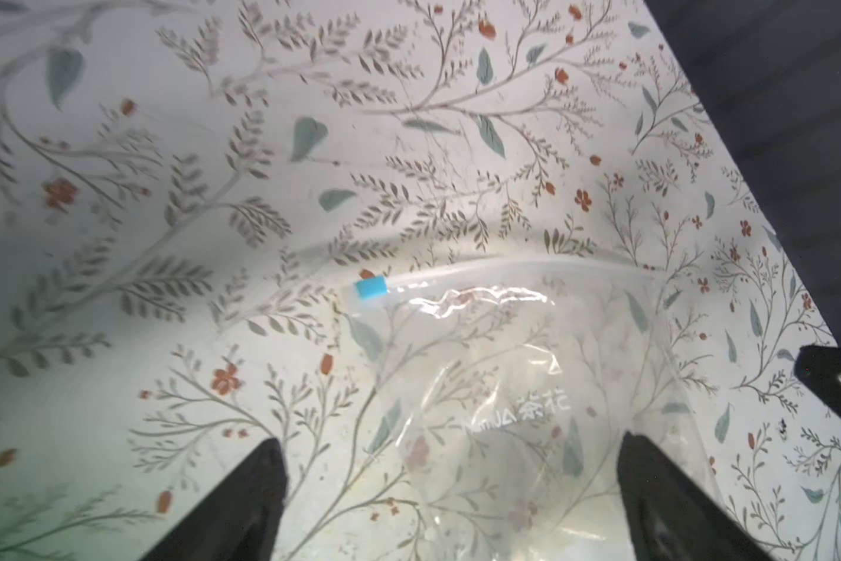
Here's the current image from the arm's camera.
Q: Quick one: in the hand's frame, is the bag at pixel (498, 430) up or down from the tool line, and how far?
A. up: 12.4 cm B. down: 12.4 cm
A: B
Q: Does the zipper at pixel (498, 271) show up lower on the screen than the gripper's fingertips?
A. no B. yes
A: A
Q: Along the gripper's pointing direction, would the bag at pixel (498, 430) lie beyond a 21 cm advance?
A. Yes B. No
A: B
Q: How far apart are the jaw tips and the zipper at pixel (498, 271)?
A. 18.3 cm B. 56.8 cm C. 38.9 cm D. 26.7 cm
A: A
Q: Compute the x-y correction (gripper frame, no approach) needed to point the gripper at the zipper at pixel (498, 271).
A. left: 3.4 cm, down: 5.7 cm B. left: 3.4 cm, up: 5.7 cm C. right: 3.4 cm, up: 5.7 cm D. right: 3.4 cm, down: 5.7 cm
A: D
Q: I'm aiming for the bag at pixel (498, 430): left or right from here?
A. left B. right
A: B
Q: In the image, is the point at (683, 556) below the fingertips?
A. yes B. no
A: A
